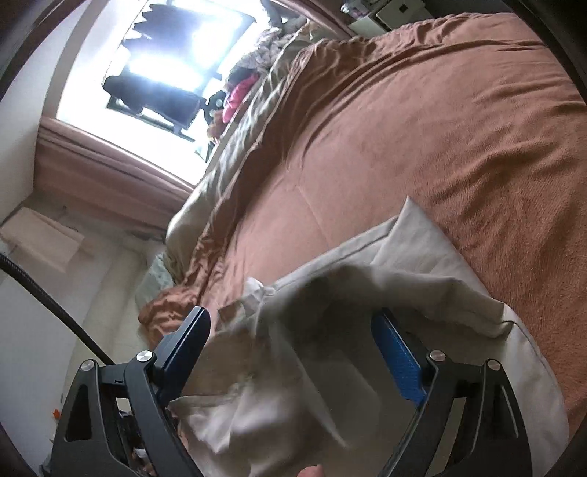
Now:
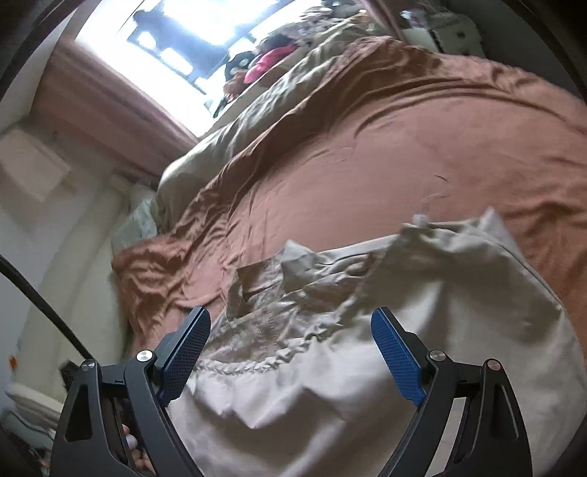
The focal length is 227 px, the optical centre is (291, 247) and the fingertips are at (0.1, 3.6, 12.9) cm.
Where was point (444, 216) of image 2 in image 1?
[368, 222]
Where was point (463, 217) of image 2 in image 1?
[386, 217]
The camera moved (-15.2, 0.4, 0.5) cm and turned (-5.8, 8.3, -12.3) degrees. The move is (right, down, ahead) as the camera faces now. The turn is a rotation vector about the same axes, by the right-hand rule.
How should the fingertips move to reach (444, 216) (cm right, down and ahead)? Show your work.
In image 1: (368, 222)
Lens distortion: too large to triangulate
Estimated depth ≈ 26.5 cm
Right of the camera ≈ 21.6 cm
Down from the camera ≈ -4.4 cm
From the fingertips = (right, down, depth) - fingertips = (21.6, -4.4, 26.5) - (0.1, 3.6, 12.9) = (21.5, -8.0, 13.6) cm
Between the fingers? no
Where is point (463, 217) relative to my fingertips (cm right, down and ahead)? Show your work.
In image 1: (386, 217)
Lens distortion: too large to triangulate
Estimated depth ≈ 23.9 cm
Right of the camera ≈ 23.3 cm
Down from the camera ≈ -4.1 cm
From the fingertips = (right, down, depth) - fingertips = (23.3, -4.1, 23.9) - (0.1, 3.6, 12.9) = (23.2, -7.7, 11.0) cm
Between the fingers? no
